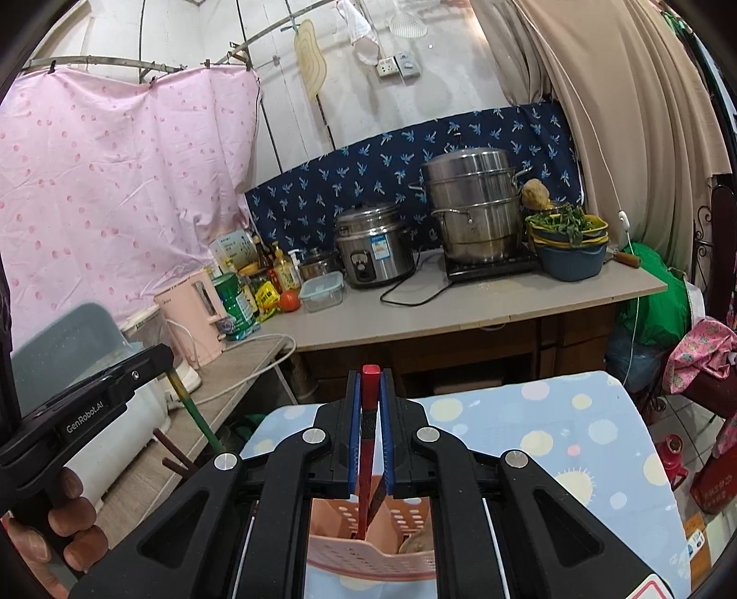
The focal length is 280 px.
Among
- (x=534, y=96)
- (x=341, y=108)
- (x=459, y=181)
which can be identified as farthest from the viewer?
(x=341, y=108)

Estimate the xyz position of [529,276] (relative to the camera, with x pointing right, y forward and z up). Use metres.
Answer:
(0.453, 0.719, 0.094)

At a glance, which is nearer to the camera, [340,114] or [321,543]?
[321,543]

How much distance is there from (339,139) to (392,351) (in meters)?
0.952

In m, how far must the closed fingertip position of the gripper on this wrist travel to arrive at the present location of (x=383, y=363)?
0.731

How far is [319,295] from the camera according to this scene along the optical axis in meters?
0.893

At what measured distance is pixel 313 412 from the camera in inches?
20.94

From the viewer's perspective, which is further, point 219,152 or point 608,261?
point 219,152

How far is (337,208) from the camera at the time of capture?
1159 millimetres

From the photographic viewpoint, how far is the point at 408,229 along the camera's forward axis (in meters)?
0.938

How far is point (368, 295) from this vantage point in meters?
0.930

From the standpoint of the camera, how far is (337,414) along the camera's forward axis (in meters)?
0.089

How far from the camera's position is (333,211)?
1.172 meters

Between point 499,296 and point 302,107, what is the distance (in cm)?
117.6

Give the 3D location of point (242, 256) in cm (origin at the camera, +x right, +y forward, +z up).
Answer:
(-56.6, 116.2, 23.4)

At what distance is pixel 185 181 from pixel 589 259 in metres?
1.371

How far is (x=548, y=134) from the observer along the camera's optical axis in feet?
2.523

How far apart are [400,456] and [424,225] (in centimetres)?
115.4

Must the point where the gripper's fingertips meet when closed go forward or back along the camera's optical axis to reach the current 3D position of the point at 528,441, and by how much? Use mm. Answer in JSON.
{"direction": "forward", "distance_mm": 192}

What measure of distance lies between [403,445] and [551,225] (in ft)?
2.412

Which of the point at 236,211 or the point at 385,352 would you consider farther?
the point at 236,211

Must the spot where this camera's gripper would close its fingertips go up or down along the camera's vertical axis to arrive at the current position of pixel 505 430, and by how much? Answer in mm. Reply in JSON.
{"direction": "down", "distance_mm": 138}

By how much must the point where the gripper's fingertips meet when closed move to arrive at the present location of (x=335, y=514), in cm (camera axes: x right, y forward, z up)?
(-3.8, 11.9, -18.3)

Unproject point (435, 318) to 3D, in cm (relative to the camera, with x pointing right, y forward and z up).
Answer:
(15.3, 66.6, -2.1)

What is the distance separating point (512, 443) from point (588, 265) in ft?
1.755

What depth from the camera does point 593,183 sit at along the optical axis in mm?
734

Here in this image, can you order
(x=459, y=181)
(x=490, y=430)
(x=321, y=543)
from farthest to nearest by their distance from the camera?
(x=459, y=181) > (x=490, y=430) > (x=321, y=543)
